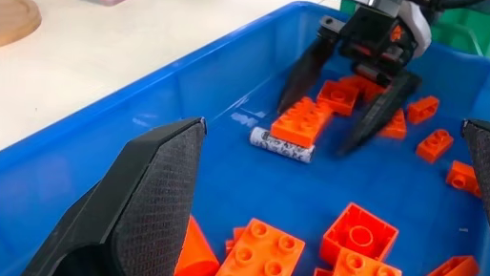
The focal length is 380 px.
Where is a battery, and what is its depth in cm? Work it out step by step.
Position in the image: (281, 146)
Edges: (250, 134), (311, 155)
Span in the image = √((311 − 250)² + (155 − 134)²) = 65 px
Real span ≈ 4.7 cm
Distance from the camera = focal length × real span ÷ span in the image = 380 × 4.7 ÷ 65 = 27.5 cm
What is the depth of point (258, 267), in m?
0.181
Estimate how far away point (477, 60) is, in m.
0.305
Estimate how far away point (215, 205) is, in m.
0.231
